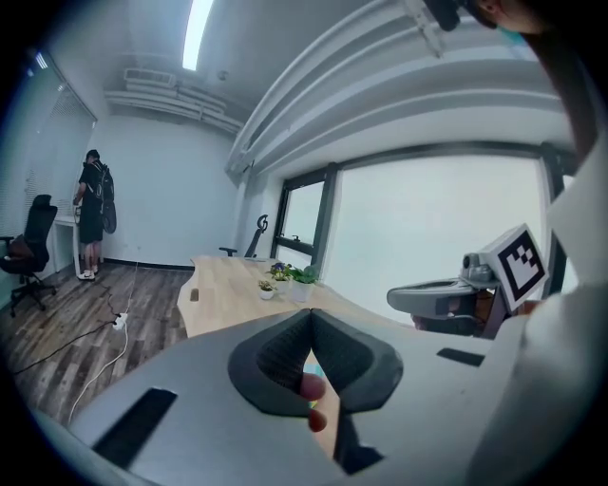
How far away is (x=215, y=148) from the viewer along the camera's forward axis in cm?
213.5

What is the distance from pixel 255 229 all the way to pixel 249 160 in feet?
3.498

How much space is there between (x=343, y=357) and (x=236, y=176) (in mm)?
3112

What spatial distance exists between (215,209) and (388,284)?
2826 mm

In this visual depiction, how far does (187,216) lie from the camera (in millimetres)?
2070

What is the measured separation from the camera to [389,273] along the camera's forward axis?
36.38 inches

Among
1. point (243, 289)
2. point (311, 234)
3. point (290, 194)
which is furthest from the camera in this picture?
point (290, 194)

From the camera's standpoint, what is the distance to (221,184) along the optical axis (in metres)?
2.357

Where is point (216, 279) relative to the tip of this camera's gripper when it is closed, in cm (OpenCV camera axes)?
(-48.1, 14.6, 55.5)

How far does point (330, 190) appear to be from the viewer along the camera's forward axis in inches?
52.22

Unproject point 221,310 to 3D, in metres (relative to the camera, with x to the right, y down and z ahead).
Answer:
(-0.296, 0.243, 0.430)

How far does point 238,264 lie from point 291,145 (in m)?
1.415

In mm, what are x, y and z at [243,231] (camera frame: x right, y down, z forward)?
(-1088, -181, 2357)

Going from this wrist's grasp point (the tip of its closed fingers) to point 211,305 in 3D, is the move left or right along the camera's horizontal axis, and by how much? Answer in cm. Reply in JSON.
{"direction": "left", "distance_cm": 35.6}

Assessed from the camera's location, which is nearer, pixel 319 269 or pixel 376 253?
pixel 376 253

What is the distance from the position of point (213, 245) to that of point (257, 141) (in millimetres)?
1966

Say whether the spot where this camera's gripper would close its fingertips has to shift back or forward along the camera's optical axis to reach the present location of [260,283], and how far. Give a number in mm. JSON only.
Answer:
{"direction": "forward", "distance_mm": 482}

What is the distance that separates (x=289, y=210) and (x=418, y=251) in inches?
64.27

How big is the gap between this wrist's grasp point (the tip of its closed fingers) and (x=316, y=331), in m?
0.020

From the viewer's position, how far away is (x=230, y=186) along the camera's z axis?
246.2 centimetres

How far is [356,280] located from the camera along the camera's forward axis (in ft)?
3.682

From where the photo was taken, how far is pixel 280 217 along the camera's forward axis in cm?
204.4

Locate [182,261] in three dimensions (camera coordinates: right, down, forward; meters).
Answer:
(-2.231, 0.362, 2.103)

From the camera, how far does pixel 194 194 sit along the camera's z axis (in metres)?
2.083

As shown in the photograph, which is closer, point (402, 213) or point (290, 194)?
point (402, 213)

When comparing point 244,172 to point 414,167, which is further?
point 244,172

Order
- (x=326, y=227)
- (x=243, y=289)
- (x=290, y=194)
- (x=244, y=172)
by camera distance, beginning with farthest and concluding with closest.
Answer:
(x=244, y=172) > (x=290, y=194) > (x=326, y=227) > (x=243, y=289)
